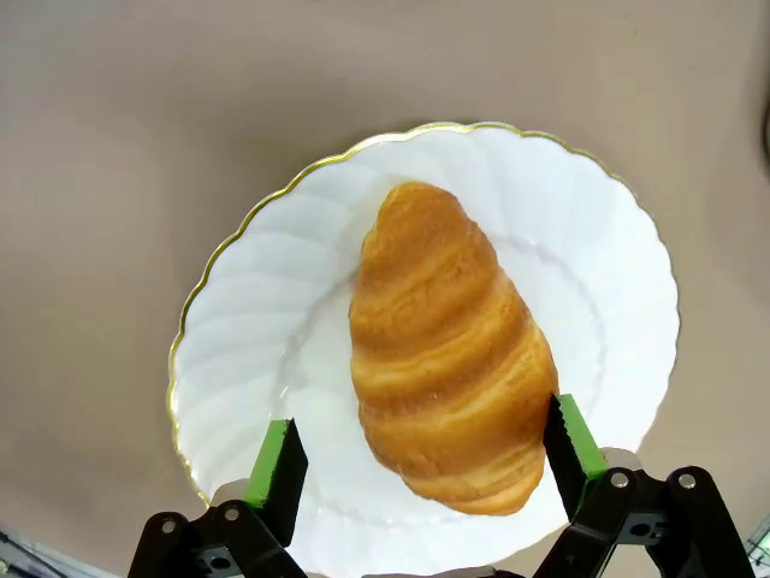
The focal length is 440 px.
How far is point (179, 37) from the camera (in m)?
0.116
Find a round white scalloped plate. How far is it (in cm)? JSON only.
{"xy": [253, 312], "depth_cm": 14.5}
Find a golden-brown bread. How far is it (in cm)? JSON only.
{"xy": [444, 349], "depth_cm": 12.8}
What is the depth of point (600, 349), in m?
0.180
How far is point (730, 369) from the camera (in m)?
0.221
